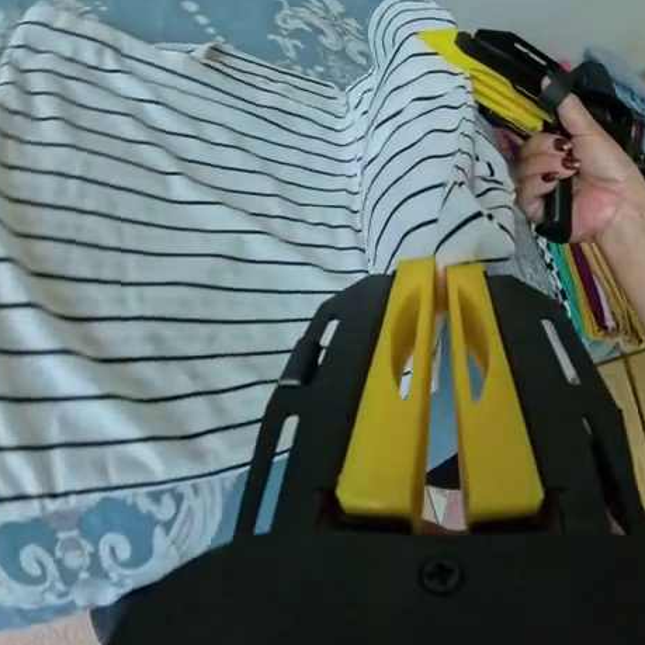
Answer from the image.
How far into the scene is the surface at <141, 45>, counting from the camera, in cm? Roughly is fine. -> 38cm.
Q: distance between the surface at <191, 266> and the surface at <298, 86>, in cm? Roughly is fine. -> 37cm.
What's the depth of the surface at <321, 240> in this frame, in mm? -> 477mm.
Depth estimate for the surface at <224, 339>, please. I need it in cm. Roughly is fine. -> 34cm.
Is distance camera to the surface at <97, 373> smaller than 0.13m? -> No.
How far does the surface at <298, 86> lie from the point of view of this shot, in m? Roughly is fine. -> 0.54m.
